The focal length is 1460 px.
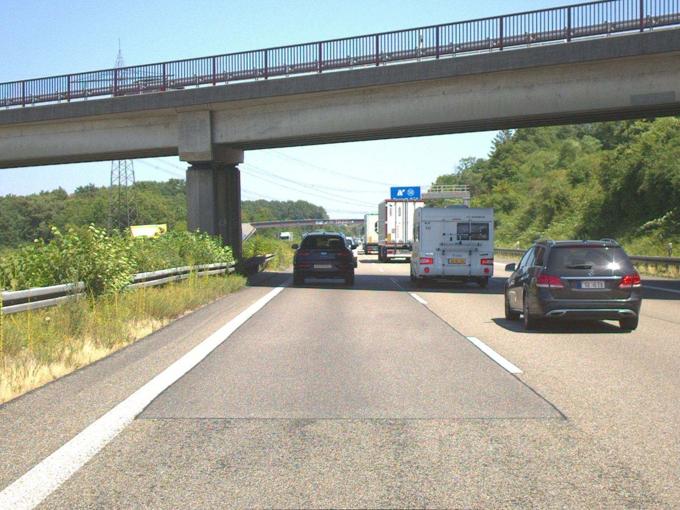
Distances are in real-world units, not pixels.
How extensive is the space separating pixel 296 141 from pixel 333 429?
1662 inches

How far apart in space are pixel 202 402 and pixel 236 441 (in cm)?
272

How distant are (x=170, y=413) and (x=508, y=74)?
29787 millimetres

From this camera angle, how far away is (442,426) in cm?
1183

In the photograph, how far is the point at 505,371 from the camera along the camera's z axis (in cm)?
1680

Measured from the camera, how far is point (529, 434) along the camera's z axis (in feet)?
37.7

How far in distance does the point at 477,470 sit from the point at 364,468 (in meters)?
0.75

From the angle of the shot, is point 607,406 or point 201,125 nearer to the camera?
point 607,406

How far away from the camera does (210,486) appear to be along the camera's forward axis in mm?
9047

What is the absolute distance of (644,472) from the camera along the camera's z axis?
952 centimetres

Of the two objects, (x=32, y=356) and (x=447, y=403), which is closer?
(x=447, y=403)

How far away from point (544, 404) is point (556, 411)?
1.36ft

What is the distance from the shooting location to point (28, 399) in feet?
45.2

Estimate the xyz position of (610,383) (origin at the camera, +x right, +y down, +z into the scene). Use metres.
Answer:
(2.85, 1.35, 15.32)

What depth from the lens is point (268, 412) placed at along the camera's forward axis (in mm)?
12783

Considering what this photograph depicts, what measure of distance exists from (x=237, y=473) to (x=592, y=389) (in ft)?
20.3

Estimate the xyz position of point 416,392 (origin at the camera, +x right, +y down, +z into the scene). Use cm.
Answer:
(77, 136, 1455)

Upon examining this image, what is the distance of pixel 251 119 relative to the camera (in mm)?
48308

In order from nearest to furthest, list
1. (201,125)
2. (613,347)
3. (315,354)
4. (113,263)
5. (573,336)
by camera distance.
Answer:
(315,354) → (613,347) → (573,336) → (113,263) → (201,125)

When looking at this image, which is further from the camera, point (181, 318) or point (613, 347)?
point (181, 318)

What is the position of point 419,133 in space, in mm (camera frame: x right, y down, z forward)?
(2852, -4365, 52428)

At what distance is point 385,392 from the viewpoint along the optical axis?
47.4ft

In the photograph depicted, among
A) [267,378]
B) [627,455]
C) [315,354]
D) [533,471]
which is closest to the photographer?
[533,471]
